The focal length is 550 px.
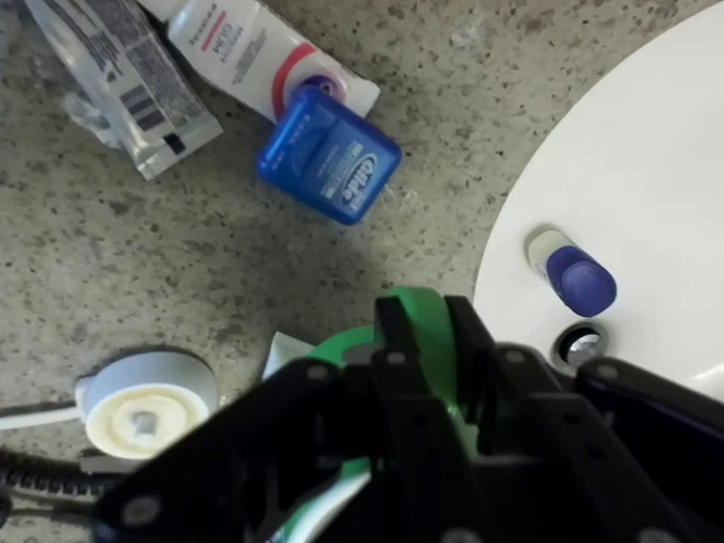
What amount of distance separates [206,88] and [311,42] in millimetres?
45

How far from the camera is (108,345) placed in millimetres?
244

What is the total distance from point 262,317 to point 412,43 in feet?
0.443

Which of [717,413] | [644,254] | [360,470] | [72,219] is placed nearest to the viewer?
[717,413]

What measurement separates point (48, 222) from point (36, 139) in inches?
1.32

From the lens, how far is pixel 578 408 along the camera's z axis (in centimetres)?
10.3

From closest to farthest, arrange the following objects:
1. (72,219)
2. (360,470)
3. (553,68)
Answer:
(360,470), (72,219), (553,68)

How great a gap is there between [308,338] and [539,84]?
0.153 metres

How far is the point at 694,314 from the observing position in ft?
1.050

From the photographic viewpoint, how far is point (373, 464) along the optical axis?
120 millimetres

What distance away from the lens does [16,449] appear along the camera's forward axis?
25.5cm

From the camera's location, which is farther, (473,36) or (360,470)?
(473,36)

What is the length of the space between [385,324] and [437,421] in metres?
0.054

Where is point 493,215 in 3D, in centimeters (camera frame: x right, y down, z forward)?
(6.1, -2.6, 26.3)

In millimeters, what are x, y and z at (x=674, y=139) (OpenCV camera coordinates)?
(147, -62, 275)

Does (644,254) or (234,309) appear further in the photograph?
(644,254)

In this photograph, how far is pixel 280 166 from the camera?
0.208 m

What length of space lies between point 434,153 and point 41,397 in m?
0.211

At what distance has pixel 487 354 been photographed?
0.435ft

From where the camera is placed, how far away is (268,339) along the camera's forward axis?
0.260 metres

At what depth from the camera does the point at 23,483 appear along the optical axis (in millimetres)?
254

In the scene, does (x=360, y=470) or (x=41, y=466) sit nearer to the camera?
(x=360, y=470)

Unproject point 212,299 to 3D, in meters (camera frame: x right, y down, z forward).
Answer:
(-0.068, 0.012, 0.246)
